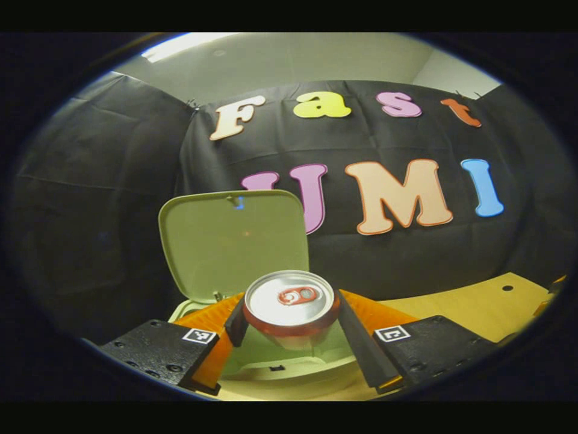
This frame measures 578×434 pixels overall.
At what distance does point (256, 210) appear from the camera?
24.4 cm

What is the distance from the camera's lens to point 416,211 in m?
0.538

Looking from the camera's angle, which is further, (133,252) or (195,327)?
(133,252)

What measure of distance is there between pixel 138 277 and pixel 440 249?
3.618ft

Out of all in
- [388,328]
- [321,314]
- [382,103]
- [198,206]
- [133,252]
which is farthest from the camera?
[382,103]

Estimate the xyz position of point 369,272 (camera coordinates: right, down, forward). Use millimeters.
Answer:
(284, 225, 604)

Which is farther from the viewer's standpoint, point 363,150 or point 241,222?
point 363,150

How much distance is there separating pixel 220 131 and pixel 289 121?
32.9 cm

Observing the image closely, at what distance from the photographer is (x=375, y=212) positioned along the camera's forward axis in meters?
0.577

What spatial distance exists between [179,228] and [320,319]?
20.2 cm

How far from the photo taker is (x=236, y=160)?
71.2 centimetres

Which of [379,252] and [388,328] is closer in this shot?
[388,328]

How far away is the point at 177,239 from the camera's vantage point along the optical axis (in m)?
0.213

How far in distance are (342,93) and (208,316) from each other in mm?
931

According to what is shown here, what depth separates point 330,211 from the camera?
2.015ft

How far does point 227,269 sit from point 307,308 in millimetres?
159

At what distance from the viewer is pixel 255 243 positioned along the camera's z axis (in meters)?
0.246

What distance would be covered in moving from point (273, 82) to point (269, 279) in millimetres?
1143

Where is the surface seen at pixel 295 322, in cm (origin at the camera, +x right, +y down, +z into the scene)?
(0.3, 7.4, 10.0)

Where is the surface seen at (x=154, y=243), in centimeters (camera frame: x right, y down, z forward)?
(-53.1, 11.7, 60.5)

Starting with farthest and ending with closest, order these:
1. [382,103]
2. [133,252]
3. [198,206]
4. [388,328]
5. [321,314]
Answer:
[382,103]
[133,252]
[198,206]
[321,314]
[388,328]

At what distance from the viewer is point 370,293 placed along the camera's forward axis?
2.012ft

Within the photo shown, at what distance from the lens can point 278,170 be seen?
2.155ft
